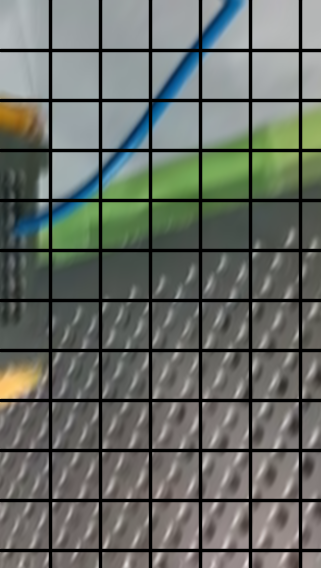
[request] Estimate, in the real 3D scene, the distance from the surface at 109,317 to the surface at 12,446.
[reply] 104 millimeters.
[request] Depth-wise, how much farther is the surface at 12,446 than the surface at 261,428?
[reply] 66 millimeters.
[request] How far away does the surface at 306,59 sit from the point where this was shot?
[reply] 389 millimeters.
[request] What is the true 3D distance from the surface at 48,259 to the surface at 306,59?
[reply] 199 millimeters.
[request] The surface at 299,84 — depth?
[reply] 387 millimeters.
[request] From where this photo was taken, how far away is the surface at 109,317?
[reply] 414 millimeters.
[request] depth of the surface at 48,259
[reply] 442 millimeters.
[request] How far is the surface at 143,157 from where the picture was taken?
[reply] 424 millimeters.
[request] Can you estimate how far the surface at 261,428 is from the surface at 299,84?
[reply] 191 millimeters.
